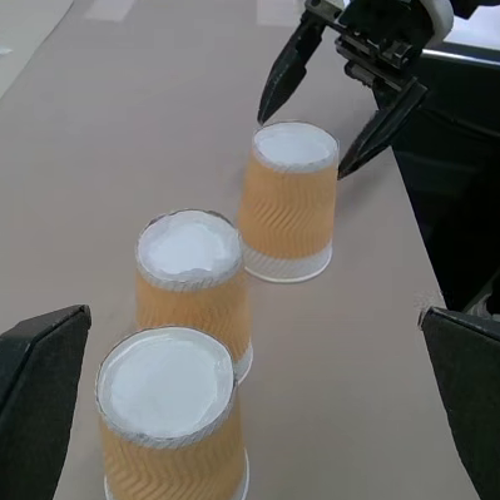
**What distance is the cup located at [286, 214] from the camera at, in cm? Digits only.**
29.6

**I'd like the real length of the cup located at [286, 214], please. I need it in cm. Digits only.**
10.1

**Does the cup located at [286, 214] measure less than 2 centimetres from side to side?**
No.

